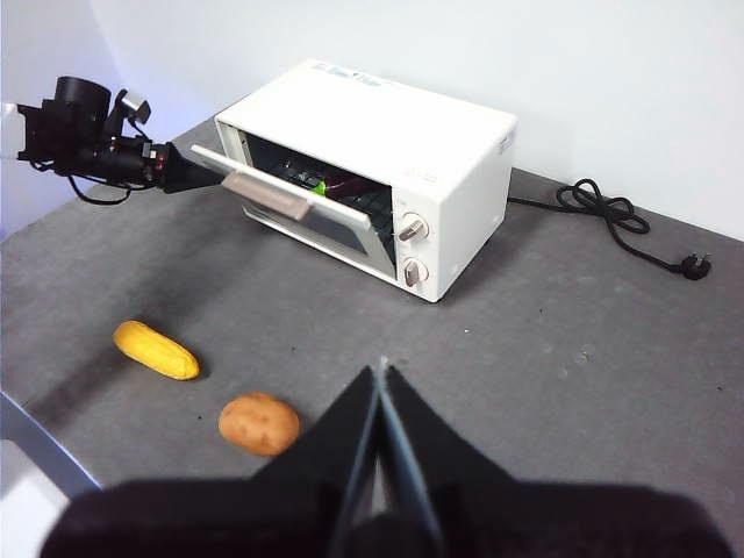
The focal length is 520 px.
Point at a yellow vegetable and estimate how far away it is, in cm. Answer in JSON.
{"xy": [135, 337], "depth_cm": 66.9}
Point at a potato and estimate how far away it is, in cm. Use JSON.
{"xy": [259, 423], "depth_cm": 56.2}
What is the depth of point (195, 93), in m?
1.316
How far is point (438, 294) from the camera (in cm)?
69.8
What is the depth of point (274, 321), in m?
0.722
